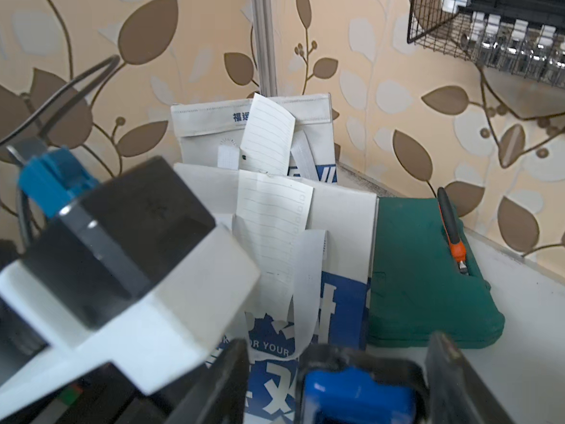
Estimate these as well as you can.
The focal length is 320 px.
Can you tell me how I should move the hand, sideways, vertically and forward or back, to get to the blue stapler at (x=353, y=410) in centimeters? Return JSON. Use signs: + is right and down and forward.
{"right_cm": 0.7, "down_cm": 1.9, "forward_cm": -0.3}
